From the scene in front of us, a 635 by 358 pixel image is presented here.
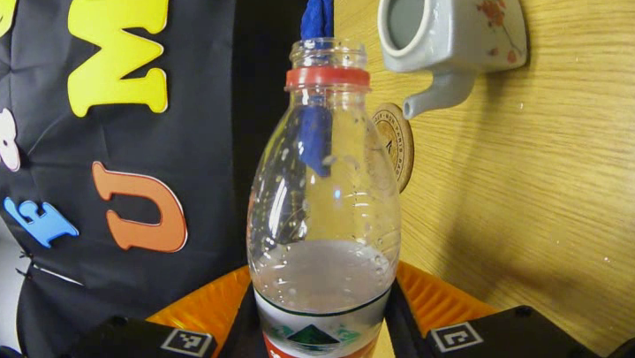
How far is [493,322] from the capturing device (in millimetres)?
65

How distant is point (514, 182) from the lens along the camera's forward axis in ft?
0.411

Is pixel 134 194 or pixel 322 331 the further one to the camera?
pixel 134 194

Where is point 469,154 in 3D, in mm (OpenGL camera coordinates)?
(96, 15, -160)

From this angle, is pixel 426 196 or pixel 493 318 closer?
pixel 493 318

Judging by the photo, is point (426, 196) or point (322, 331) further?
point (426, 196)

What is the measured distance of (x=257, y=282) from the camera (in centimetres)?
9.8

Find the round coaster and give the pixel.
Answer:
(398,145)

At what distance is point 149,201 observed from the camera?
0.614m

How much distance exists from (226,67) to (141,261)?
63.2 centimetres

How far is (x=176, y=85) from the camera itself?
0.508 metres

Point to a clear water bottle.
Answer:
(323, 202)

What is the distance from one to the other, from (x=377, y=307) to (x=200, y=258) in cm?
69.3

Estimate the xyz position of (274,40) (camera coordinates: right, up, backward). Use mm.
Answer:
(-92, 322, -513)

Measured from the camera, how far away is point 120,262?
65.5cm

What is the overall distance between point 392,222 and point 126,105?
0.642 m

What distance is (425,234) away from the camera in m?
0.212

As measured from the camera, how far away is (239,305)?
96 mm

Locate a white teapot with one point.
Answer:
(449, 30)

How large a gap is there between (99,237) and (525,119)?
93.6 centimetres
